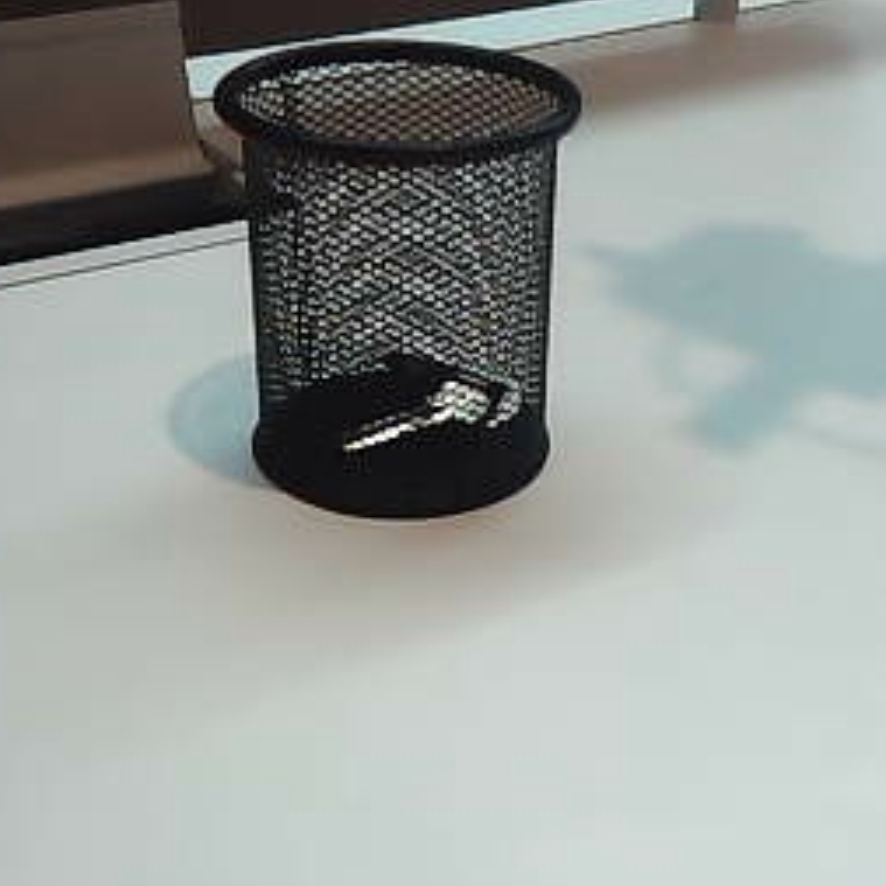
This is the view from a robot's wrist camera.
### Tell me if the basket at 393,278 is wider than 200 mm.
no

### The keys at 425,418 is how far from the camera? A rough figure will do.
about 408 mm

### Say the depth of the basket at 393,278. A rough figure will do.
about 387 mm

